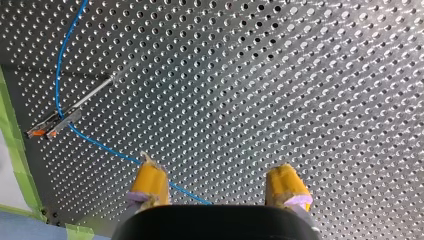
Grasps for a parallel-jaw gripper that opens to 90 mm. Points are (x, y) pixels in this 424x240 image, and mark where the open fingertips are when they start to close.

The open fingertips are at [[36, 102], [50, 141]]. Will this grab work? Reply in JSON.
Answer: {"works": true}

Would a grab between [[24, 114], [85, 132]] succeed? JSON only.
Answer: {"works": true}

